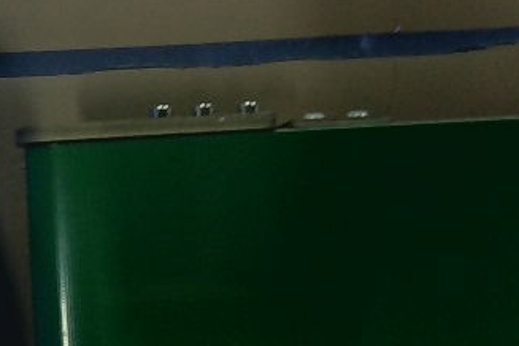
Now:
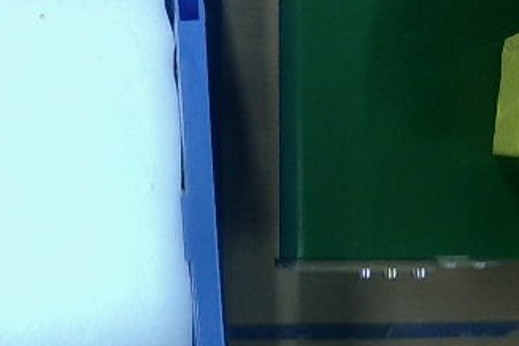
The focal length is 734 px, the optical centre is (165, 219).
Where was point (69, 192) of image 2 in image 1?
out of view
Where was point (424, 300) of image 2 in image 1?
out of view
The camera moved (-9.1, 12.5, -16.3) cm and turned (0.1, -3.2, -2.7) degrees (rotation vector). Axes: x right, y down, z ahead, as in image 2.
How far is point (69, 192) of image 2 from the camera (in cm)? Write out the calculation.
Same point in image 1: out of view, so can't triangulate
Depth ≈ 36.6 cm
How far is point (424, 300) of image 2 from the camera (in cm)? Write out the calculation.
Same point in image 1: out of view, so can't triangulate
Depth ≈ 39.1 cm
